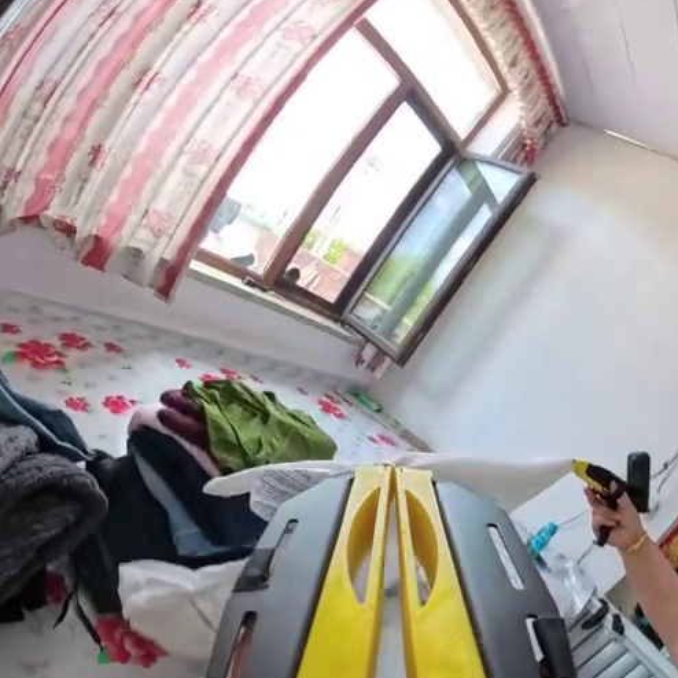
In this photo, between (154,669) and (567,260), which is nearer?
(154,669)

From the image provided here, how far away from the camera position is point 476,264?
2.243 metres

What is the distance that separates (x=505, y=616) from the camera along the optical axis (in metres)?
0.057

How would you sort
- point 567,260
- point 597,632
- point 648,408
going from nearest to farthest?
point 597,632 → point 648,408 → point 567,260

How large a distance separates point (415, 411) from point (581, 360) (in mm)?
998

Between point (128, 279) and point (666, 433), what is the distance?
2419 mm

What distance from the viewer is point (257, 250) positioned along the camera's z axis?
6.734 ft

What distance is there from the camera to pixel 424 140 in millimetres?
2212

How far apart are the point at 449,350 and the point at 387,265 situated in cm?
64.8

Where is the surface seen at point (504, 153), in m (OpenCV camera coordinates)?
(0.878, -1.130, 2.068)

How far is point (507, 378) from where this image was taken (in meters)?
1.981

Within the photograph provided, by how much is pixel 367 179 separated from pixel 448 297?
81.3 centimetres

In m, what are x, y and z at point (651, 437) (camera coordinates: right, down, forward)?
(1.473, 0.359, 1.422)

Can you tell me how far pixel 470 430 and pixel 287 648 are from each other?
216.3 cm

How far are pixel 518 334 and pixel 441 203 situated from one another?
95.5 cm

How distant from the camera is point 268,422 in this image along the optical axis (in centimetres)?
64.8

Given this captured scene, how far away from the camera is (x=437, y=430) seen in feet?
7.101

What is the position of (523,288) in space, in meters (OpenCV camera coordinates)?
(0.992, -0.324, 2.033)

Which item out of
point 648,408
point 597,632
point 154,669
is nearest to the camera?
point 154,669

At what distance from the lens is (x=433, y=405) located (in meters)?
2.221

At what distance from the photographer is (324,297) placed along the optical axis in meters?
2.223

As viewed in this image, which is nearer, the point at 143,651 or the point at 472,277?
the point at 143,651

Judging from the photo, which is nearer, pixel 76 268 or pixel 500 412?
pixel 76 268
